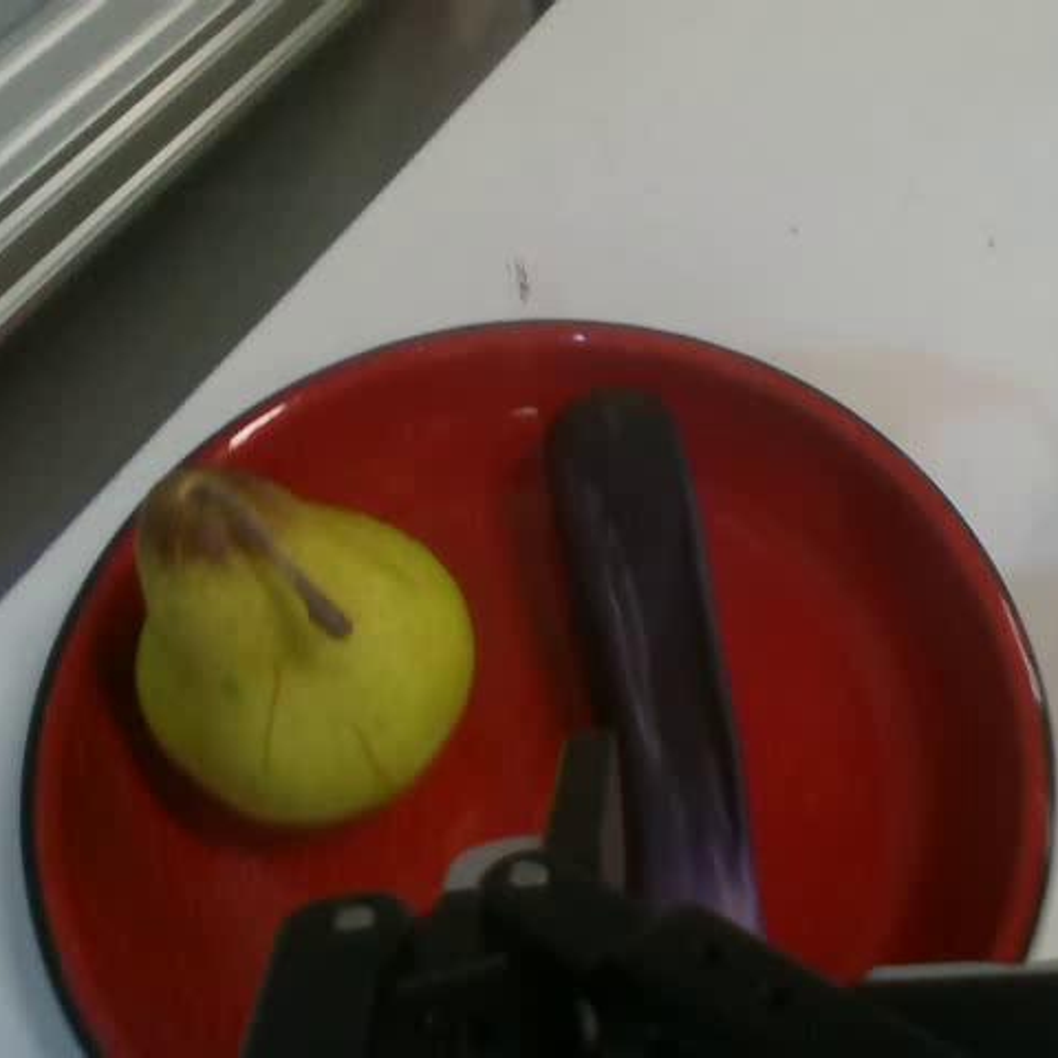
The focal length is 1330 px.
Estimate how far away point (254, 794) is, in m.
0.299
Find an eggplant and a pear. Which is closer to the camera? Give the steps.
Eggplant: at (651, 640), depth ≈ 33.3 cm
Pear: at (300, 673), depth ≈ 28.7 cm
Depths: 28.7 < 33.3
Closer: pear
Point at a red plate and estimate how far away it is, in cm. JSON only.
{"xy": [884, 596], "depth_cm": 37.0}
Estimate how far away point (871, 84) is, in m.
0.503
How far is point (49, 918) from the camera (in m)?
0.289
